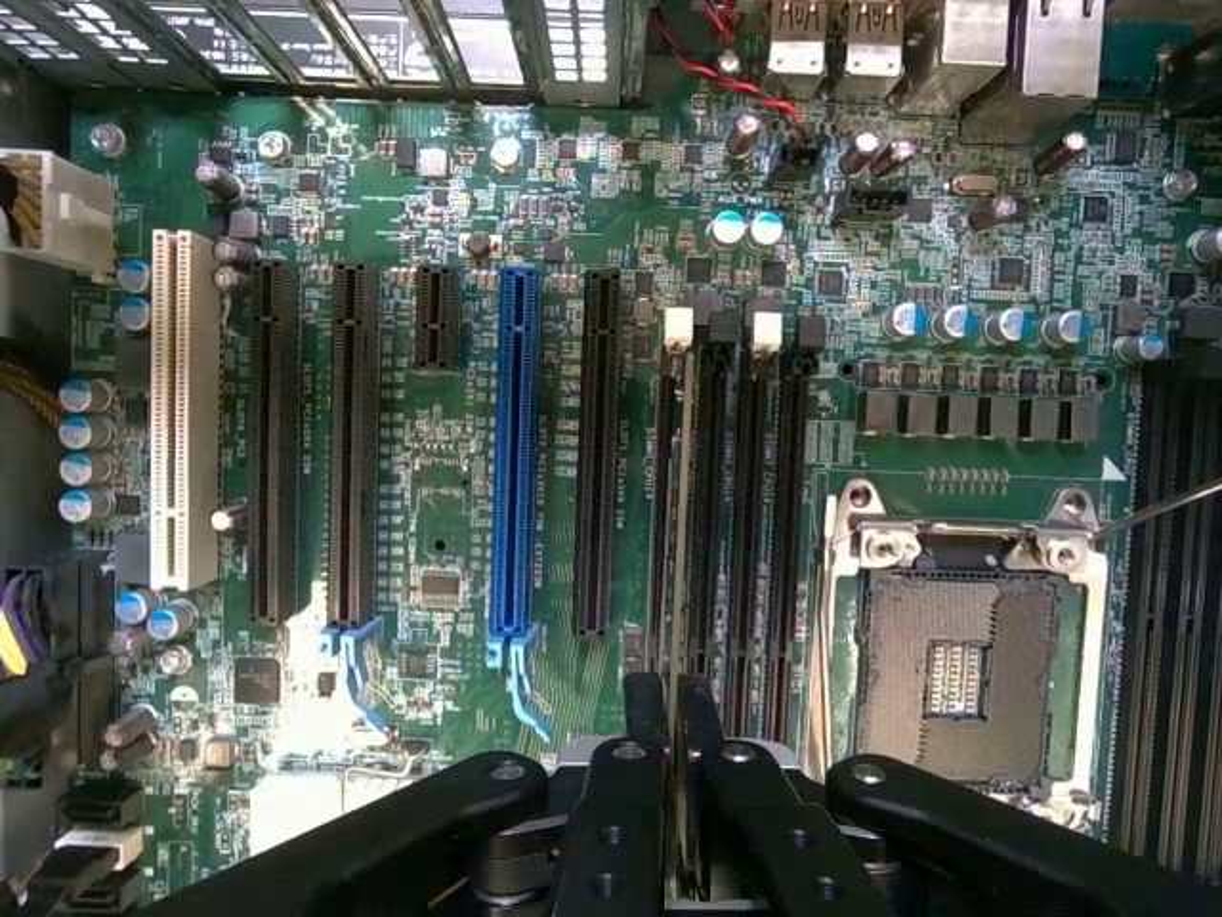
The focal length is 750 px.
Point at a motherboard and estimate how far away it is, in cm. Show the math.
Location: (579, 400)
Opposite edges: (87, 495), (1133, 475)
Apparent size = sqrt((1133 - 87)^2 + (495 - 475)^2) = 1046 px
Actual size ≈ 26.7 cm
Depth = focal length * actual size / apparent size = 750 * 26.7 / 1046 = 19.1 cm
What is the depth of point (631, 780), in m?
0.100
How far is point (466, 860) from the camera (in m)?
0.092
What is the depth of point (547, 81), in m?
0.176
